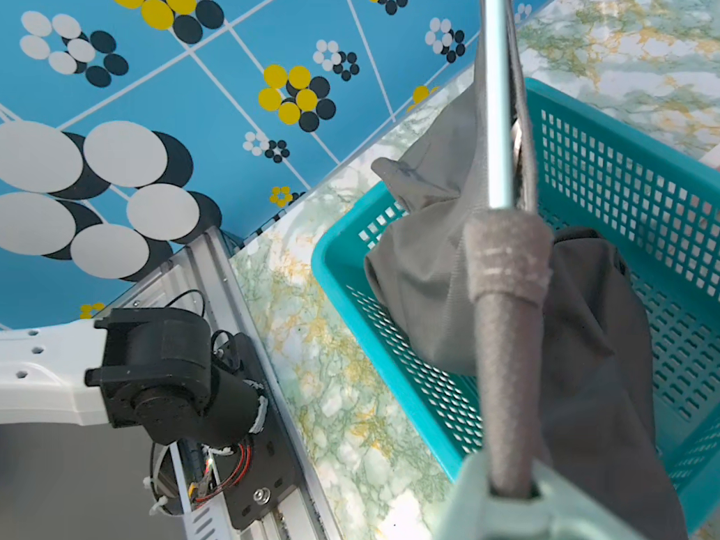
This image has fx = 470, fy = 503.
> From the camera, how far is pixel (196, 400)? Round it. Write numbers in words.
Forty-two centimetres
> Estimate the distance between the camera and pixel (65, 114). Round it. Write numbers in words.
Sixty-four centimetres
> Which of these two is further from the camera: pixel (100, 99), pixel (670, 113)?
Pixel (100, 99)
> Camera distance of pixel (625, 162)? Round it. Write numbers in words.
Thirty-four centimetres
